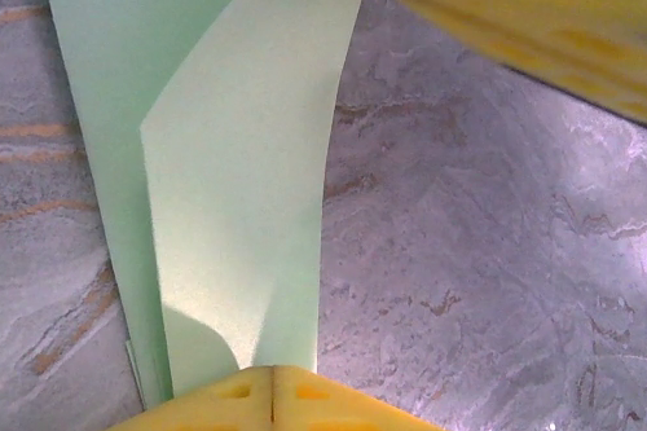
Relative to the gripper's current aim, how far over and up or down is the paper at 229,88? The sideways and vertical offset from the gripper's axis to the paper at 229,88 is 0.7 cm left and 5.1 cm up.
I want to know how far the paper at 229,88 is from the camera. The paper at 229,88 has a depth from the camera of 9.4 cm.
